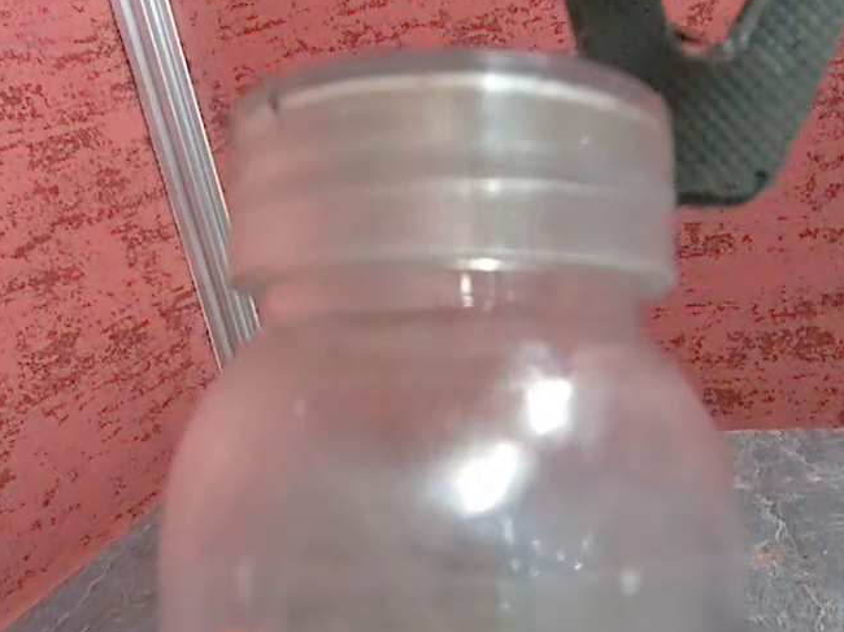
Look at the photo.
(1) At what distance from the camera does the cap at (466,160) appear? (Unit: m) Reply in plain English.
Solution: The z-distance from the camera to the cap at (466,160) is 0.063 m.
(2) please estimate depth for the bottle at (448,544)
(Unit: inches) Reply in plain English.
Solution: Looking through the camera, the bottle at (448,544) is about 2.2 in away.
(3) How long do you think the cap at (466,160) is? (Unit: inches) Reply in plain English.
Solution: The estimated length of the cap at (466,160) is 1.4 in.
